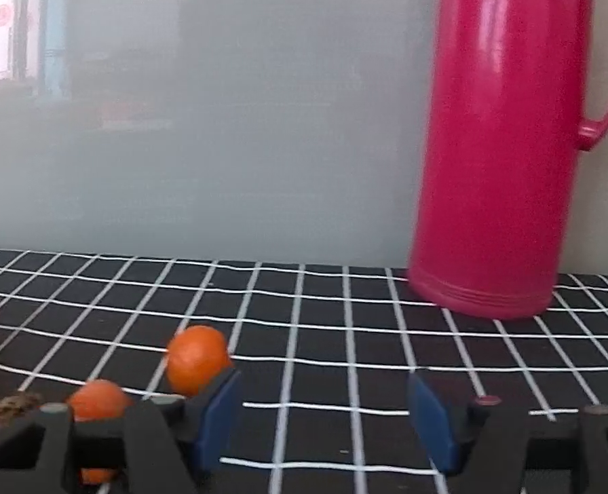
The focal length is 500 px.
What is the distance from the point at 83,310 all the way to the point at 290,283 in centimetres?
17.5

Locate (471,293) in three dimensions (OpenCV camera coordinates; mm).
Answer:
(134, 37, 387)

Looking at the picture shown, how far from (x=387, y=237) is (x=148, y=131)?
10.16 inches

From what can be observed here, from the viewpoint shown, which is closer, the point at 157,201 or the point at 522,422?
the point at 522,422

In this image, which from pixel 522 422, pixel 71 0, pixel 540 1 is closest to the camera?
pixel 522 422

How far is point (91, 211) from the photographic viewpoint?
497 mm

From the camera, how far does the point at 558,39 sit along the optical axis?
322 mm

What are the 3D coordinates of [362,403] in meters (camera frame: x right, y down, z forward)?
(0.033, 0.090, 0.281)

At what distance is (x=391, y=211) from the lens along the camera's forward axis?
49.0 centimetres

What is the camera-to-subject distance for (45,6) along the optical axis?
1.410 feet

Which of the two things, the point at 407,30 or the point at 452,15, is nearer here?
the point at 452,15

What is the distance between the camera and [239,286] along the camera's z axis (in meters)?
0.424

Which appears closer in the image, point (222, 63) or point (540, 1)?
point (540, 1)

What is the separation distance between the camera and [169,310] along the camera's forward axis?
376 mm

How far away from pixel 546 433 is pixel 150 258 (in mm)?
435

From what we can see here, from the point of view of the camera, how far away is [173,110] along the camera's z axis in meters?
0.465

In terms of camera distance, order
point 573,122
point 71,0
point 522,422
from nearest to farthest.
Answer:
point 522,422 < point 573,122 < point 71,0

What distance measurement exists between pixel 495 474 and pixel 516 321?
0.352 meters

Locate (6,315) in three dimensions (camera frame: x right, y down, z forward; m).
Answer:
(-0.233, 0.052, 0.344)

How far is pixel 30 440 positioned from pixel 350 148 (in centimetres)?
42.7

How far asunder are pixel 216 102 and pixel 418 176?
20.6 cm

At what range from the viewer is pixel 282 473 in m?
0.225

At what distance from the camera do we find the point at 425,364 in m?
0.322
